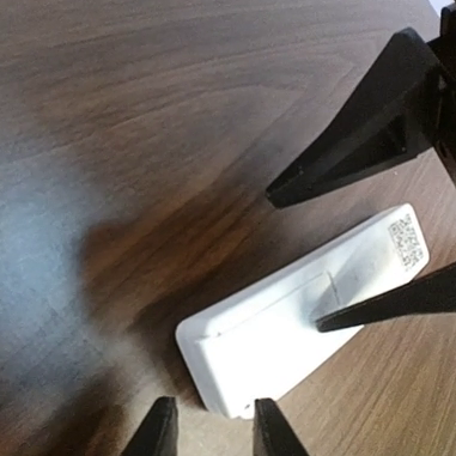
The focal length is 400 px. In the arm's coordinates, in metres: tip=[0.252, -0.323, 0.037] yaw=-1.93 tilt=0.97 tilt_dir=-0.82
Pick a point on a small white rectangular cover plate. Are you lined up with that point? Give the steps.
Small white rectangular cover plate: pixel (247, 348)
Where the gripper would land if lowered vertically: (160, 404)
Gap right in the image ≈ 0.017 m
Gap up in the image ≈ 0.018 m
Image right, in the arm's axes = (cos(yaw), sin(yaw)) = (cos(-1.93), sin(-1.93)) = (-0.352, -0.936)
Image up, in the arm's axes = (-sin(yaw), cos(yaw)) = (0.936, -0.352)
Move = gap right × image right + gap up × image up = 0.017 × (-0.352, -0.936) + 0.018 × (0.936, -0.352) = (0.011, -0.022) m
Goal = tip + move = (0.252, -0.323) + (0.011, -0.022) = (0.263, -0.345) m
Length of the move = √(0.011² + (-0.022)²) = 0.025 m
Lined up (within 0.02 m)? 0.025 ≥ 0.02, so no
